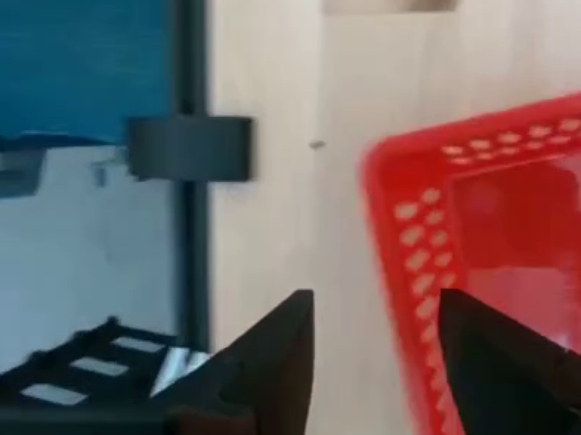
<question>Where do I need to move, side to side and up and down, to be pointing at the black rail @ (192, 147)? Answer in centimeters. A rough figure will do. Return JSON. Positive means right and up.</question>
<answer>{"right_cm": -6, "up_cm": 2}</answer>
<question>How far to go forward till I'm level with the black rail @ (192, 147)? Answer in centimeters. A rough figure will do. Return JSON.</question>
<answer>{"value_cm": 9}</answer>
